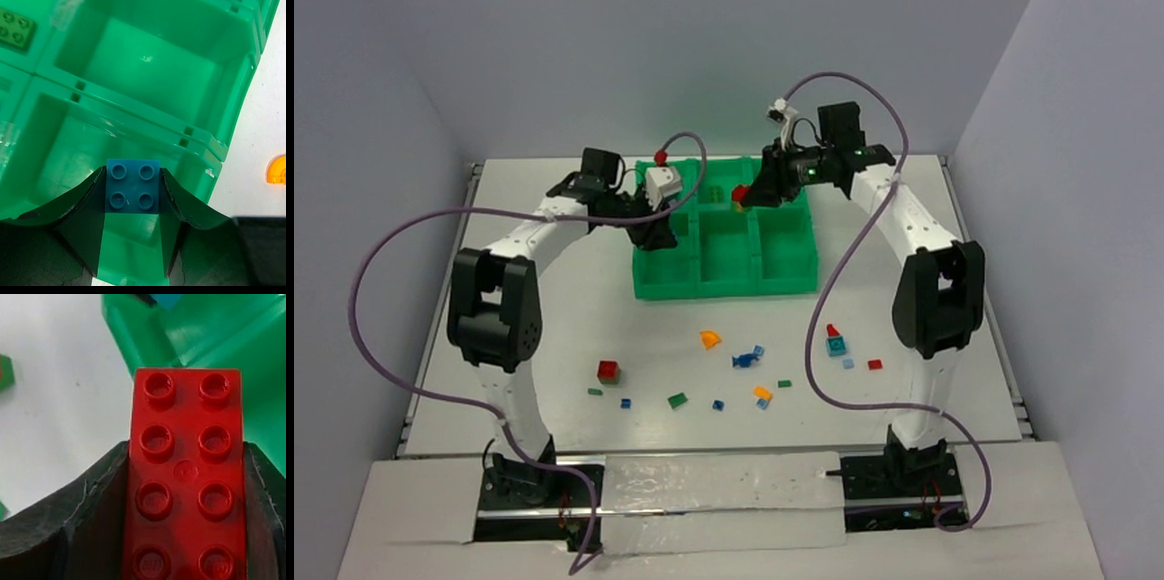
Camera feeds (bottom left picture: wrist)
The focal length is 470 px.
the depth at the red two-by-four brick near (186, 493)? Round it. about 13 cm
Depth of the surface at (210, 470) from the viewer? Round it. about 13 cm
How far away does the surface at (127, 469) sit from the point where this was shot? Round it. about 13 cm
